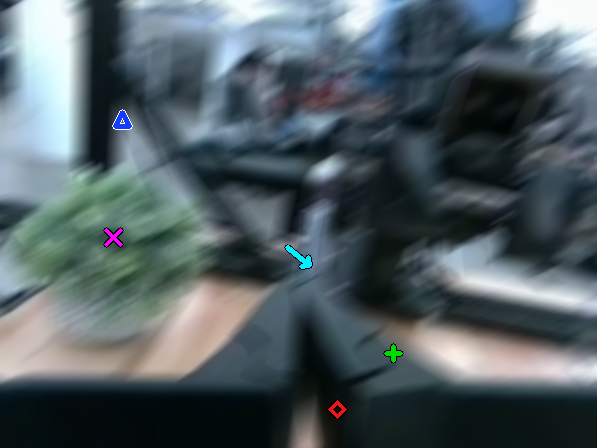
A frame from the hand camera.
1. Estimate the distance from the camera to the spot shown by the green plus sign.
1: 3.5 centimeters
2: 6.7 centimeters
2
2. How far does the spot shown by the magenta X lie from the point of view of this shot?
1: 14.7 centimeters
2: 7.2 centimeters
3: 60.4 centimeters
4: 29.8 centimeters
4
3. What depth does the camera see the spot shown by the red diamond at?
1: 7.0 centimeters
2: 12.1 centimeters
1
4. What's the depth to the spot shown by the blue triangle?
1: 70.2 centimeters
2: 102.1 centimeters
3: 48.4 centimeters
3
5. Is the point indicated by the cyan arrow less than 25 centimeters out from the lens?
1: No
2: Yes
2
